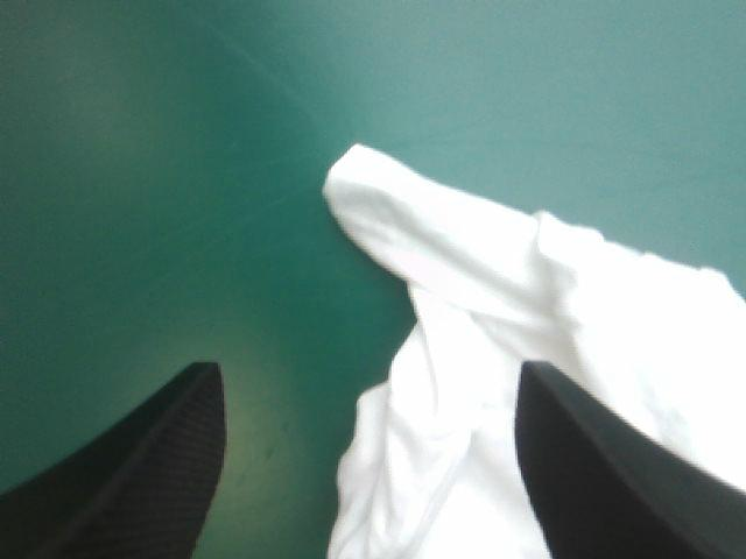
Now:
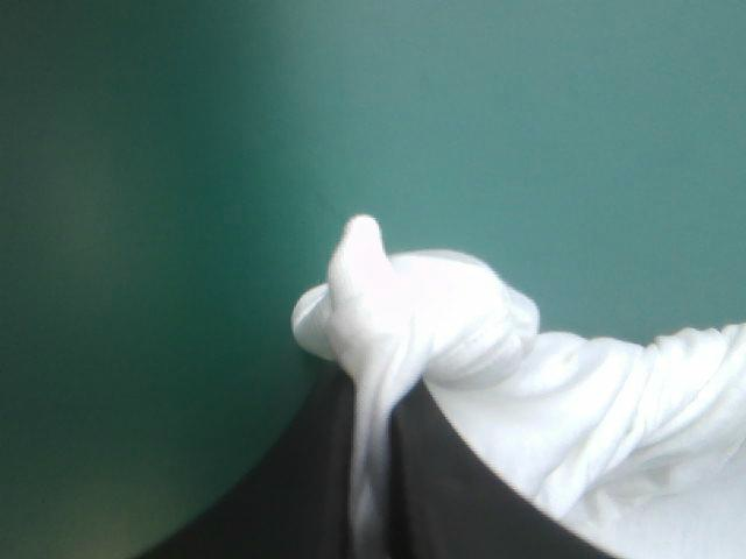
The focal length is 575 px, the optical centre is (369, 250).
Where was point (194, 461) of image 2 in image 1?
[125, 384]
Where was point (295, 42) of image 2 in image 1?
out of view
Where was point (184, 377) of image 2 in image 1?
[92, 290]
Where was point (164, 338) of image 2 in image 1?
[58, 246]
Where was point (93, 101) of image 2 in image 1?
out of view
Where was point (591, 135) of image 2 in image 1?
out of view
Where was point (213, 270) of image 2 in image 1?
[97, 151]
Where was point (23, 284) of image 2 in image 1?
out of view
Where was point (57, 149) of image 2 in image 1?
out of view
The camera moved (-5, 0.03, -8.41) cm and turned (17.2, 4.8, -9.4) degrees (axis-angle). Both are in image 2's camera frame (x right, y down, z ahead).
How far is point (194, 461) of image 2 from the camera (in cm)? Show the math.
In image 1: (125, 384)
Lens distortion: small
With the camera's turn undone = (125, 384) rotated by (-17.2, -4.8, 9.4) degrees = (-5, 541)
Shift in x = -5 - 194 = -199 px
Pixels from centre = -5 - 369 = -374 px
Depth = (focal length * move right - pixels from centre * move ahead) / shift = (575 * (-5) - (-374) * (-8.41)) / (-199) = (-2875 - 3145.34) / (-199) = -6020.34 / (-199) = 30.3 cm
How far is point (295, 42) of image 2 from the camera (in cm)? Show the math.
In image 1: out of view, so can't triangulate
Estimated depth: about 39.3 cm
